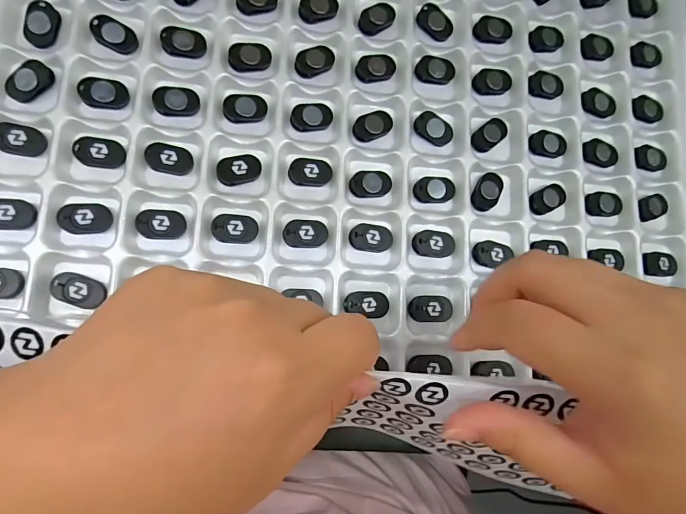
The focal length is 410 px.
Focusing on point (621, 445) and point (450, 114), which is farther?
point (450, 114)

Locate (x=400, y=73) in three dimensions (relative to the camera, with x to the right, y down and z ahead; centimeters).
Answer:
(4.2, -13.4, 30.1)

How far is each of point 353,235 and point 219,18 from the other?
0.173m

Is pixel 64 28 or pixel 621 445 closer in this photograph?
pixel 621 445

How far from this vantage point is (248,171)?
0.901ft

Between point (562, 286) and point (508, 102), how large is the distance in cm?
20.4

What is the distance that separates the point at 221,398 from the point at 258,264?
157 mm

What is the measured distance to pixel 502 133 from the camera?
304 mm

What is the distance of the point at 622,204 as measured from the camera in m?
0.310

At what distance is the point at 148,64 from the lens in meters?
0.270

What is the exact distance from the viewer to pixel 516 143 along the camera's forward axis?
30.4 centimetres

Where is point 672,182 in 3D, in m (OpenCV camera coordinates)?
(0.256, -0.058, 0.319)

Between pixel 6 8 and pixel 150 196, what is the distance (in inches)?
5.95

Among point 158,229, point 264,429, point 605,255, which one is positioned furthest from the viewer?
point 605,255

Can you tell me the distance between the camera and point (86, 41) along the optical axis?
273mm

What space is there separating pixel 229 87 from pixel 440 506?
1.214 ft

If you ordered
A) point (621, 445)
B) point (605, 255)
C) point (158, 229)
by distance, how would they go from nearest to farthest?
1. point (621, 445)
2. point (158, 229)
3. point (605, 255)

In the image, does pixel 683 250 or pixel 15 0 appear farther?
pixel 683 250

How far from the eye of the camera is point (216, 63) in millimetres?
278

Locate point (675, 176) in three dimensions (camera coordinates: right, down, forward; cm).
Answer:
(26.0, -6.3, 32.1)

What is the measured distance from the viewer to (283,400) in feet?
0.363

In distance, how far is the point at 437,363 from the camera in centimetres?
27.1
